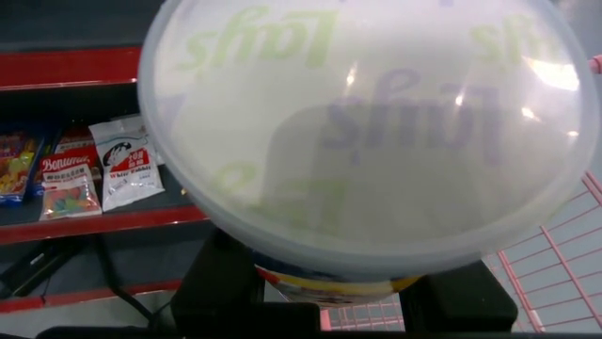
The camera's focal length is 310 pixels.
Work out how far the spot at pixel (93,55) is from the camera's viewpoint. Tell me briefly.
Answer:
36.0cm from the camera.
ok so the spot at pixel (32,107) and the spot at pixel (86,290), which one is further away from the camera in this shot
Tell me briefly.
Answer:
Probably the spot at pixel (86,290).
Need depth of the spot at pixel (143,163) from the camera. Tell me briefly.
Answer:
Close to 73.1cm.
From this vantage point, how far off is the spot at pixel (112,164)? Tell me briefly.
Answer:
72.4cm.
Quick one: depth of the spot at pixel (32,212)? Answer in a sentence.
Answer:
I'd estimate 70.2cm.
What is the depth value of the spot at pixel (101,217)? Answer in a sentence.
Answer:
It's 70.8cm away.
